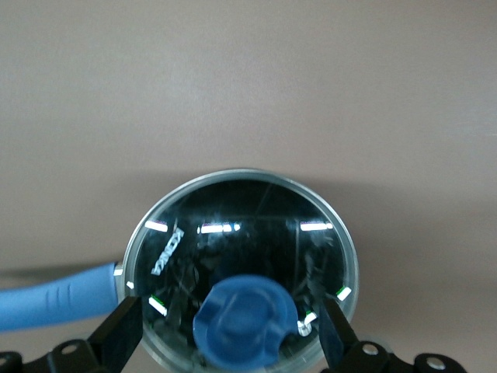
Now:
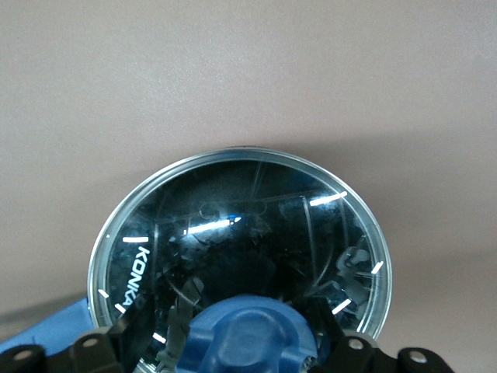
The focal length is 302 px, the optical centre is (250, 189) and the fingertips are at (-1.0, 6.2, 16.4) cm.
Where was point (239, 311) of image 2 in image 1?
[244, 286]
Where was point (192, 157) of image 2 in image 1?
[221, 171]
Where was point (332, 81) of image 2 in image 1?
[338, 134]
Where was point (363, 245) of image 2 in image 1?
[339, 265]
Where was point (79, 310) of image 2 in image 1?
[106, 275]
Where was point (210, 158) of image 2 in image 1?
[235, 175]
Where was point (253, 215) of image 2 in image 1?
[255, 228]
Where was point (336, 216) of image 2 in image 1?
[320, 242]
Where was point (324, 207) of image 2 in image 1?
[312, 233]
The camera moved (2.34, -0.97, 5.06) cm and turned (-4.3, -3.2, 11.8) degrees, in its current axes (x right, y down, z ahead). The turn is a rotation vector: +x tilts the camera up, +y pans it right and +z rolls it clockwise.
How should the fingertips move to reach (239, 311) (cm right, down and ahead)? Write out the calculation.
In image 1: (244, 286)
Lens distortion: small
Corrected for the turn = (244, 286) rotated by (4.3, 3.2, -11.8) degrees = (278, 259)
Disparity in y = 259 − 311 = -52 px
Pixels from centre = 259 − 189 = 70 px
Depth = (focal length × move down − pixels from centre × move ahead) / disparity = (302 × (-0.97) − 70 × 5.06) / (-52) = (-292.94 − 354.2) / (-52) = -647.14 / (-52) = 12.4 cm
Right of the camera = (x − centre x) × depth / focal length = (239 − 250) × 12.4 / 302 = -0.5 cm
Down from the camera = (y − centre y) × depth / focal length = (311 − 189) × 12.4 / 302 = 5.0 cm
Offset = (right, down, depth) − fingertips = (-0.5, 5.0, 12.4) − (-1.0, 6.2, 16.4) = (0.5, -1.2, -4.0) cm
Between the fingers? maybe
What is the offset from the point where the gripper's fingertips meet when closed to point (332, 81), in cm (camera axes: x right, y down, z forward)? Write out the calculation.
In image 1: (338, 134)
Lens distortion: small
Corrected for the turn = (338, 134) rotated by (4.3, 3.2, -11.8) degrees = (342, 90)
Disparity in x = 342 − 332 = 10 px
Pixels from centre = 342 − 250 = 92 px
Depth = (focal length × move right − pixels from centre × move ahead) / disparity = (302 × 2.34 − 92 × 5.06) / 10 = (706.68 − 465.52) / 10 = 241.16 / 10 = 24.1 cm
Right of the camera = (x − centre x) × depth / focal length = (332 − 250) × 24.1 / 302 = 6.5 cm
Down from the camera = (y − centre y) × depth / focal length = (81 − 189) × 24.1 / 302 = -8.6 cm
Offset = (right, down, depth) − fingertips = (6.5, -8.6, 24.1) − (-1.0, 6.2, 16.4) = (7.5, -14.8, 7.7) cm
Between the fingers? no
